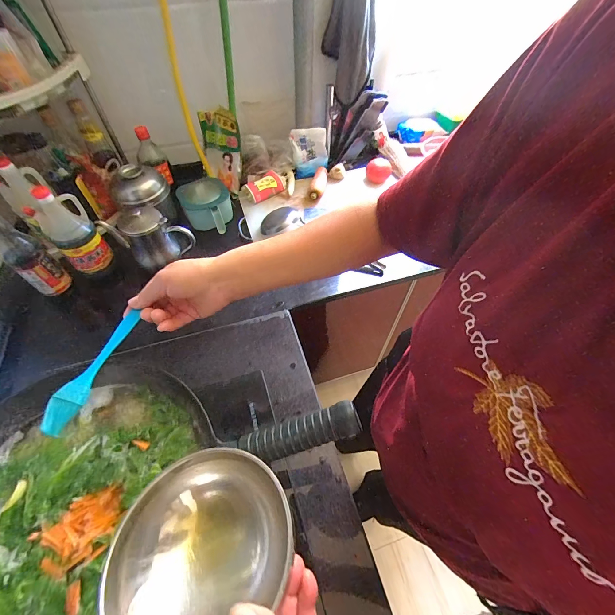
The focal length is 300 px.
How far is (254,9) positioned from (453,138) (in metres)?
0.741

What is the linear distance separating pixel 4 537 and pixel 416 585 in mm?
1161

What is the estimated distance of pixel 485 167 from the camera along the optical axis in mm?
262

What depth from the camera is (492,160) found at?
25.7 centimetres

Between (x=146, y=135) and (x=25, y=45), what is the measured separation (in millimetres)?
264

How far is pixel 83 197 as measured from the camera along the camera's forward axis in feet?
2.380

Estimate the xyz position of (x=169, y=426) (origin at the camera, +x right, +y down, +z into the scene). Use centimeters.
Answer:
(-18.8, 16.1, 41.3)

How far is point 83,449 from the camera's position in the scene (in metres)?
0.398

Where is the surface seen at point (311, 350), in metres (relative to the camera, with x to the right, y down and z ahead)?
(0.016, 0.166, 1.166)

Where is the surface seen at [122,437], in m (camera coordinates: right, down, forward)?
(-0.247, 0.174, 0.404)

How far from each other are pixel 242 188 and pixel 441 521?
847mm

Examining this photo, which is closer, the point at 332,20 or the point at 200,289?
the point at 200,289

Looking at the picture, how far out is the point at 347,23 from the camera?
2.565 feet

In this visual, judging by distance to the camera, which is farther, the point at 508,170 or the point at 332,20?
the point at 332,20

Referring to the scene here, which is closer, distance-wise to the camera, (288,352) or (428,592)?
(288,352)

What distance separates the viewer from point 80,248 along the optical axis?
652 mm

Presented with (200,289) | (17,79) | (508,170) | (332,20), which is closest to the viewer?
(508,170)

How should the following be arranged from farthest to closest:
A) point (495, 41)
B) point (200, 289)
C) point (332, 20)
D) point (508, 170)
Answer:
point (495, 41), point (332, 20), point (200, 289), point (508, 170)

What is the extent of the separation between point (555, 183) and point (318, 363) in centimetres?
100.3

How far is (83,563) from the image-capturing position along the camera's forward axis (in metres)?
0.331

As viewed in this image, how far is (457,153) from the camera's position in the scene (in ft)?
0.846

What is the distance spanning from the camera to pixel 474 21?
0.869 metres

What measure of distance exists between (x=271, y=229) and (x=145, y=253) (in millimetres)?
296
